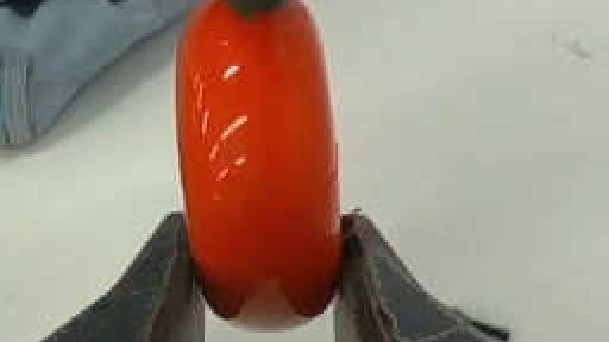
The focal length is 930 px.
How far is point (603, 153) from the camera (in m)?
0.50
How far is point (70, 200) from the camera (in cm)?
52.7
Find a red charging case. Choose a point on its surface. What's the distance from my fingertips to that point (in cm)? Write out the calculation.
Where the fingertips would meet: pixel (273, 231), depth ≈ 14.9 cm
Red charging case: pixel (258, 148), depth ≈ 11.6 cm
Ahead = object depth − fingertip depth = 11.6 − 14.9 = -3.3 cm
Right of the fingertips ≈ -0.2 cm
Down from the fingertips ≈ -1.4 cm
Total distance = √(ahead² + right² + down²) = √((-3.3)² + (-0.2)² + (-1.4)²) = 3.6 cm
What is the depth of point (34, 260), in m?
0.50
